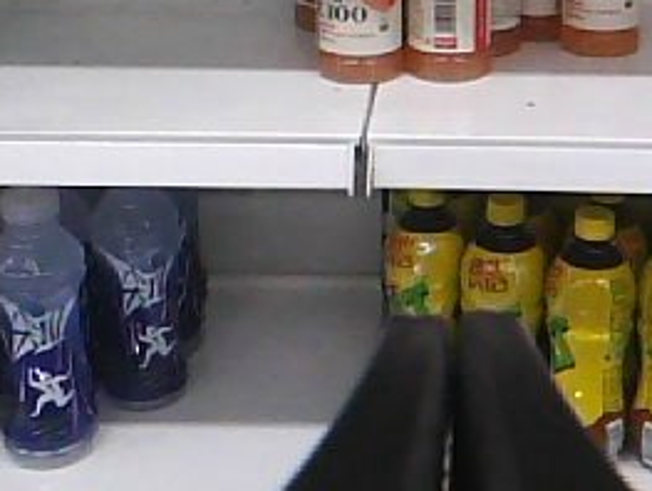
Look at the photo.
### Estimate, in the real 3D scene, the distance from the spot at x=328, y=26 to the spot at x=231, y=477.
0.354 meters

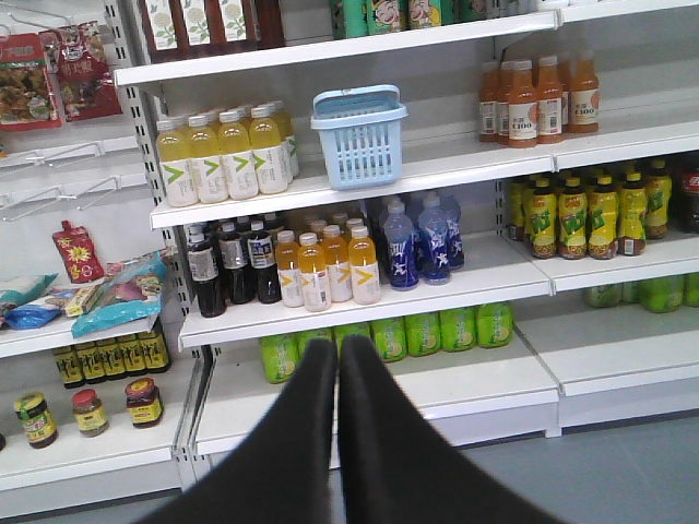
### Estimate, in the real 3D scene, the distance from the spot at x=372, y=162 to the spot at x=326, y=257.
0.272 meters

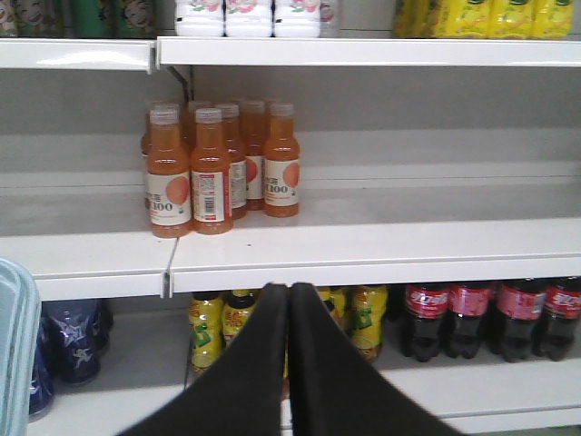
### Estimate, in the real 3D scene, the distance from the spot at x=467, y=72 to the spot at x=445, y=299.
0.452 meters

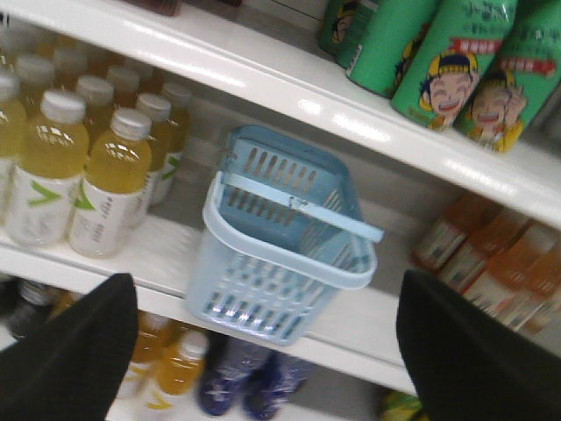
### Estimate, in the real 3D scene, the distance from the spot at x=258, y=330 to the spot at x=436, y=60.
0.352 meters

